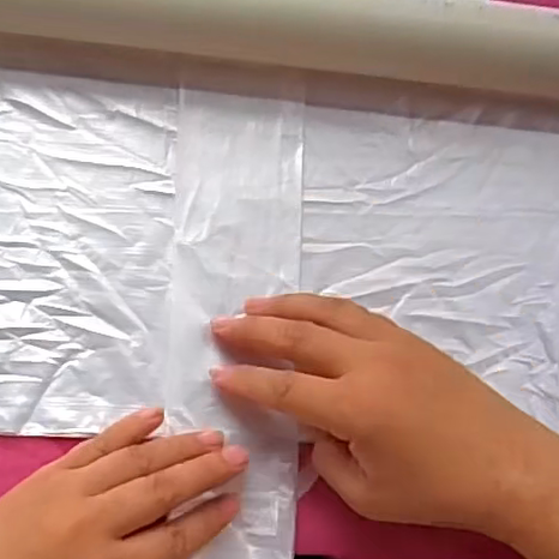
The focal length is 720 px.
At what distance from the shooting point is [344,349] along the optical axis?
30.4 cm

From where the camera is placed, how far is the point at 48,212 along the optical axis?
34.1 centimetres

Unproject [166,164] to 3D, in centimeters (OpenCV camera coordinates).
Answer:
(-5.6, -5.6, 35.5)

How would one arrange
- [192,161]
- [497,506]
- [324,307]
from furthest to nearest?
[192,161]
[324,307]
[497,506]

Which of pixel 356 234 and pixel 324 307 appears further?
pixel 356 234

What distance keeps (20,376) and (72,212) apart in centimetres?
8.3

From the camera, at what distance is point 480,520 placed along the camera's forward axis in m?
0.287

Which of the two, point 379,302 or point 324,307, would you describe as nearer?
point 324,307

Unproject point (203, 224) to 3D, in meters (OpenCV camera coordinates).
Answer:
(-0.038, -0.026, 0.351)

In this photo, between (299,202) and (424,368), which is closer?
(424,368)

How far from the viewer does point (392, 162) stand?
37.7 cm

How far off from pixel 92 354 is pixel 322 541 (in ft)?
0.466

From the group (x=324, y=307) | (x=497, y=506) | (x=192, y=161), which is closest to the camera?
(x=497, y=506)

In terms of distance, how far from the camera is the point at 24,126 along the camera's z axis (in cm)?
34.6

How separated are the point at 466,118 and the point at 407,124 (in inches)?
1.24

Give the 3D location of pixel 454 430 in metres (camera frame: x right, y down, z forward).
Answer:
(0.068, 0.060, 0.288)

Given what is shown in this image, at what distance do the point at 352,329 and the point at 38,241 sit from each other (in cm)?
15.4

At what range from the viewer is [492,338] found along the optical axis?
14.44 inches

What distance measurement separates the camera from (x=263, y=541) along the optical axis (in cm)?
32.0

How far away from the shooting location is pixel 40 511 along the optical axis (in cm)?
27.4

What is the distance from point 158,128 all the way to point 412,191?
0.428 feet

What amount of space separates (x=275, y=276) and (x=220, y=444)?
0.086 m

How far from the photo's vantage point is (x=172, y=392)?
0.332 m
